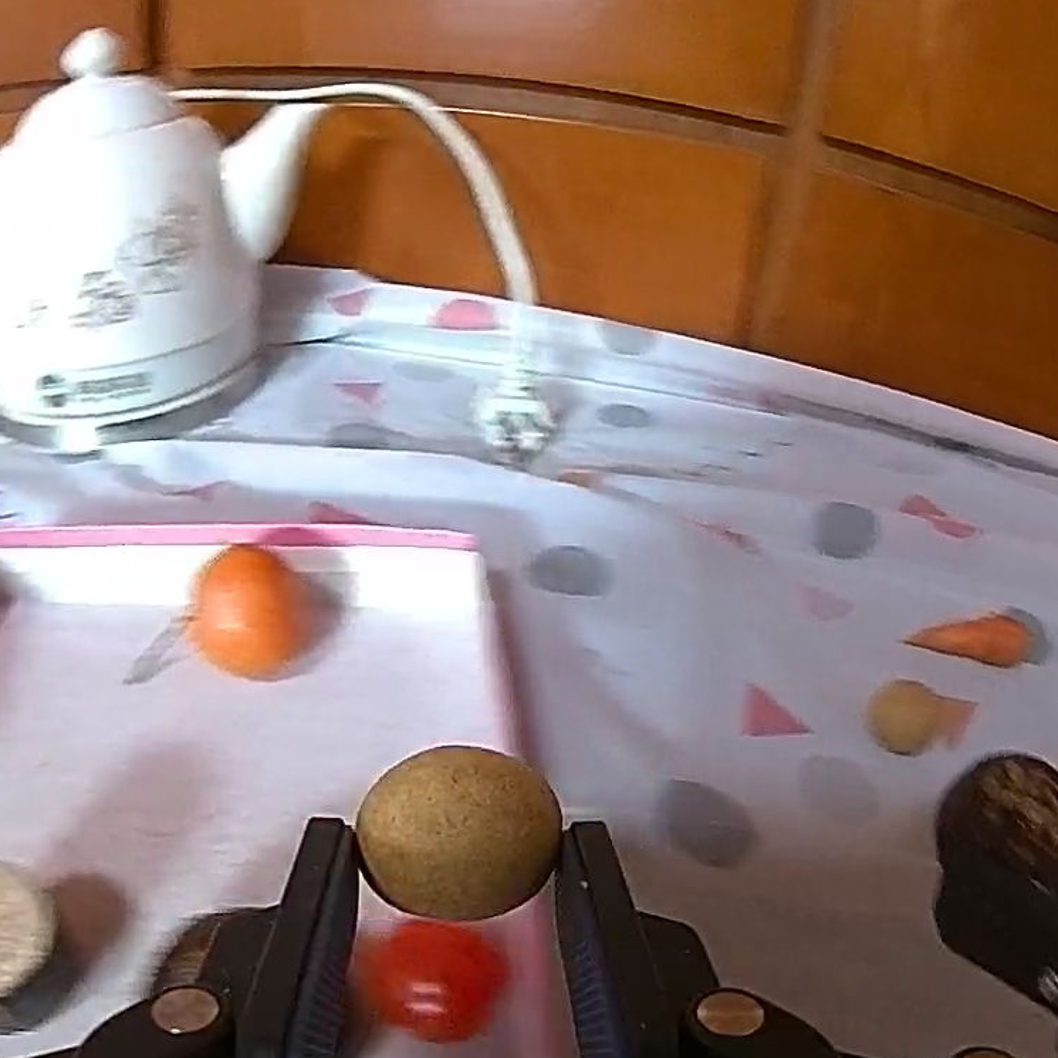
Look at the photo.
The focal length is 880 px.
Prompt: How far should the jaws open to grab the tan round fruit at (455, 831)? Measure in cm. Leave out the unit.
Response: 2.8

Prompt: distance camera the tan round fruit at (455, 831)
Measure in cm. Leave out the unit.
Response: 11.1

Prompt: The pink-rimmed tray and the white kettle: which one is nearer to the camera?
Response: pink-rimmed tray

Prompt: If you measured straight from the white kettle at (115, 242) to the pink-rimmed tray at (36, 723) with a ruler, what would you get? Measure in cm. Leave out the unit.
Response: 21.4

